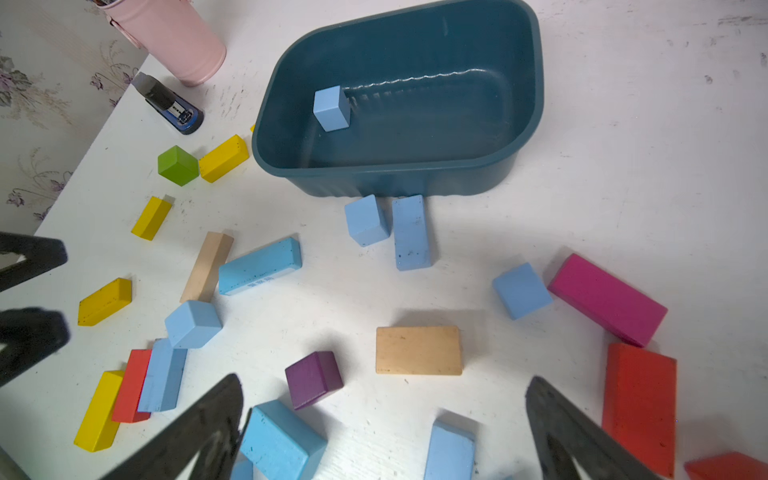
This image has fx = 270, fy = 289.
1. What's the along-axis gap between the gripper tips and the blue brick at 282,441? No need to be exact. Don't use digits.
Five centimetres
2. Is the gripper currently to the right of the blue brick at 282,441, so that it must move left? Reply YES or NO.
YES
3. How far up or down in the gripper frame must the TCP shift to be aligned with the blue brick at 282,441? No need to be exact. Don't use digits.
Down twelve centimetres
